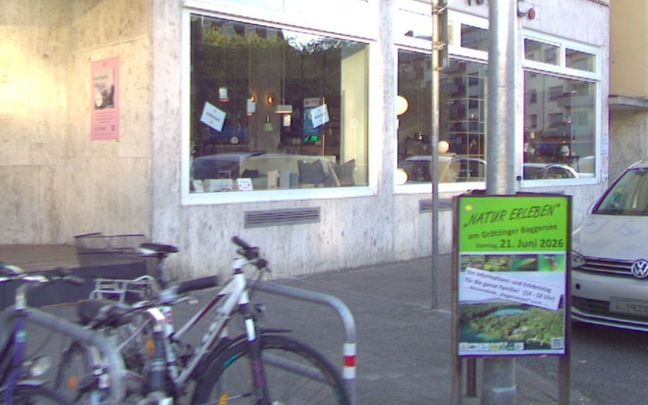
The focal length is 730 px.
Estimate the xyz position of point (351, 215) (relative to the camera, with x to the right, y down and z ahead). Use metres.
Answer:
(0.31, 0.15, 9.29)

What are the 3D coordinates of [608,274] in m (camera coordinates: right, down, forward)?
(2.30, 0.56, 6.46)

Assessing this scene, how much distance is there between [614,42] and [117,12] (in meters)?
13.4

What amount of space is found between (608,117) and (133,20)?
13344 mm

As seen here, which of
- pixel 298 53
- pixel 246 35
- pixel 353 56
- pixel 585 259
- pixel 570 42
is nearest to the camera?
pixel 585 259

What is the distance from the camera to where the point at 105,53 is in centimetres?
742

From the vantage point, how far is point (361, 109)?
979 centimetres

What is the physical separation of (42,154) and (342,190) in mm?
3683

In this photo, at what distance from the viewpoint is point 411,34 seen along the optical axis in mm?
10186

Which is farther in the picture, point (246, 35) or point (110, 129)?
point (246, 35)

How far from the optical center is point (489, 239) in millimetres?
4187

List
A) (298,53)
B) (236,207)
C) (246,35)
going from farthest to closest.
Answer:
1. (298,53)
2. (246,35)
3. (236,207)

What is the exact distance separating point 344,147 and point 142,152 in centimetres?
343

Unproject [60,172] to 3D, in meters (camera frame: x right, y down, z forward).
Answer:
(-3.06, -0.33, 8.08)

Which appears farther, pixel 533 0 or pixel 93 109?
pixel 533 0

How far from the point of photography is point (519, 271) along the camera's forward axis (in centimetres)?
961

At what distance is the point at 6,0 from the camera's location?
7773 mm

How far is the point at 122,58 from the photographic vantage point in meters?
7.19

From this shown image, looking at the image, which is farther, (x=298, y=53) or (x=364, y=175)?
(x=298, y=53)

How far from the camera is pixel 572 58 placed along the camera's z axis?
15.5 metres

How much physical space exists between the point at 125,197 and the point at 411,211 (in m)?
4.35

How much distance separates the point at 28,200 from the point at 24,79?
53.0 inches

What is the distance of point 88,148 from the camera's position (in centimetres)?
775
